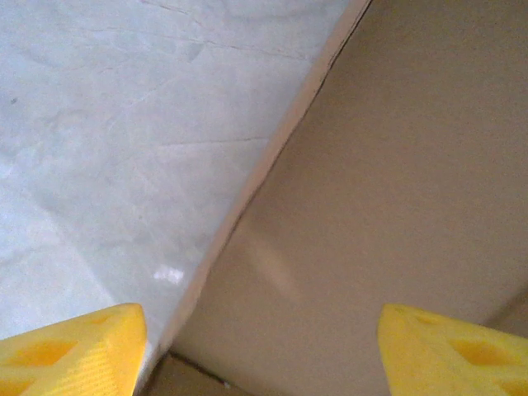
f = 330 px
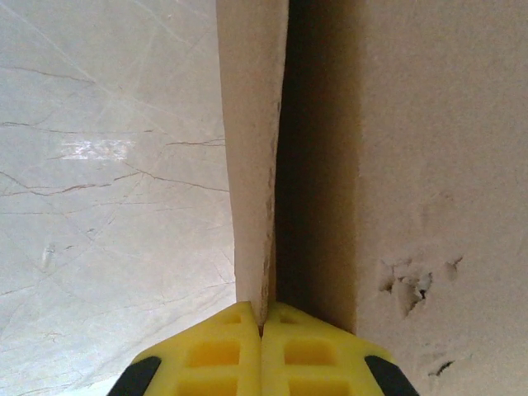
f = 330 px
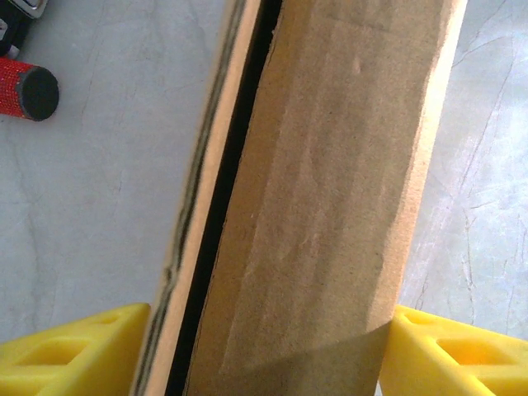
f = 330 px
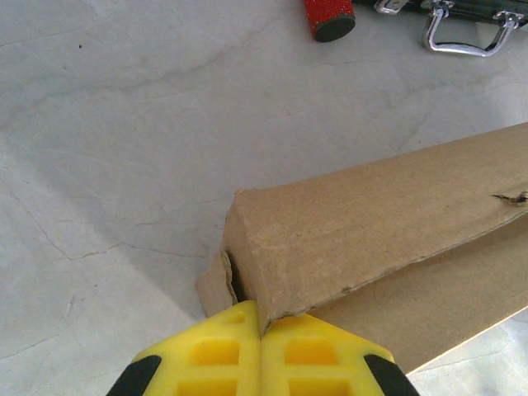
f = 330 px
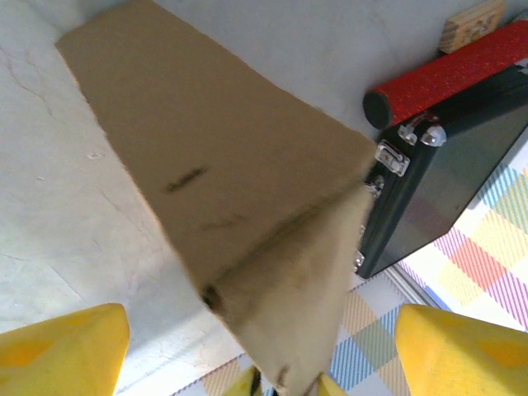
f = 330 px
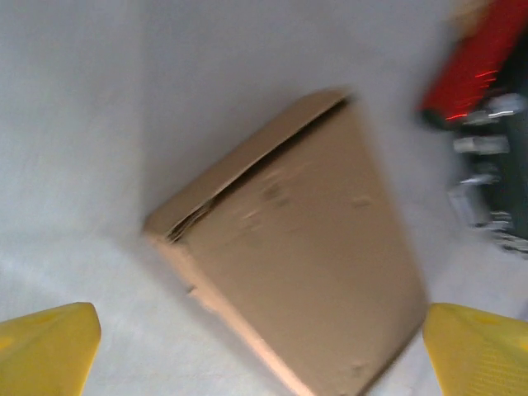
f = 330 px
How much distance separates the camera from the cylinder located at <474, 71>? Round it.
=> 32 cm
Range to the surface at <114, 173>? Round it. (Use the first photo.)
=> 19 cm
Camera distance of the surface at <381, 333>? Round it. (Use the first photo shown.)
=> 9 cm
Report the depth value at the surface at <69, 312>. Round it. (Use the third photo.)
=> 25 cm
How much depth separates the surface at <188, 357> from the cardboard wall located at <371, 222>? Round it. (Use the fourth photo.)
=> 4 cm
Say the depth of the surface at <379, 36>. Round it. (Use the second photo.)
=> 6 cm
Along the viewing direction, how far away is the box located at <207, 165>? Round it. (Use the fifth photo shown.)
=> 9 cm
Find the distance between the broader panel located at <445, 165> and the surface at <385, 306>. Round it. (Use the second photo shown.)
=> 4 cm
